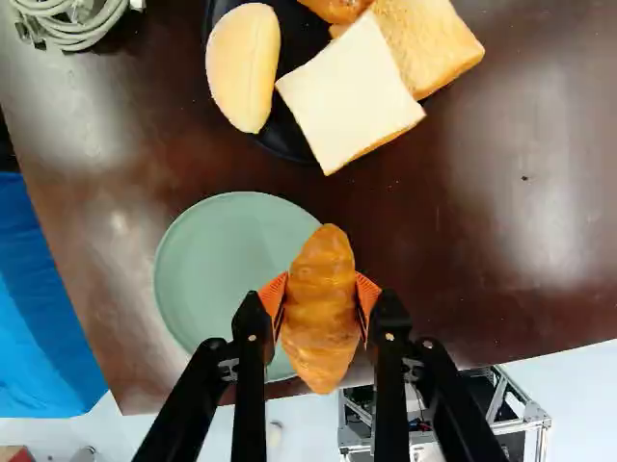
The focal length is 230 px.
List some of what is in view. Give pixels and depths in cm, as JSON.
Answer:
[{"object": "white slice", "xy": [352, 95], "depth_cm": 21.8}, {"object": "green plate", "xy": [213, 270], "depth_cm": 29.9}, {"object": "croissant", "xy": [322, 327], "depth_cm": 15.7}, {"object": "pale roll", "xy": [243, 68], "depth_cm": 20.5}, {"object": "browner slice", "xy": [429, 44], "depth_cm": 21.1}]

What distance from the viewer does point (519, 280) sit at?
28.5 centimetres

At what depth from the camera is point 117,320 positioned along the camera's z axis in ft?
1.091

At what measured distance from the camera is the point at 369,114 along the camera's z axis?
219 mm

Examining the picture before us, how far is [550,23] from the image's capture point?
226mm

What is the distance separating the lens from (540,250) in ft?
0.907

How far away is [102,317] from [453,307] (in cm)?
50.1

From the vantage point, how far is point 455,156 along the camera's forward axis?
26.1cm

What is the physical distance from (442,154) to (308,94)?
6.44 inches

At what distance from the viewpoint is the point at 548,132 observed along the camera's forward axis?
0.250 meters

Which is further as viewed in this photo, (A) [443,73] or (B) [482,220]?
(B) [482,220]

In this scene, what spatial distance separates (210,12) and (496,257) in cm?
43.5

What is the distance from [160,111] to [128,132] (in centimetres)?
5.1

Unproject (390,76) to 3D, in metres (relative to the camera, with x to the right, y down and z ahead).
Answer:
(0.068, -0.154, 0.208)

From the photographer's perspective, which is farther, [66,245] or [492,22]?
[66,245]

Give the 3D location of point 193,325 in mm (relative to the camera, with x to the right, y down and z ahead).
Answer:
(-171, 115, 314)

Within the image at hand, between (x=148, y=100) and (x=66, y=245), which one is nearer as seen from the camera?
(x=148, y=100)

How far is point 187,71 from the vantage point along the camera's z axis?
0.854ft
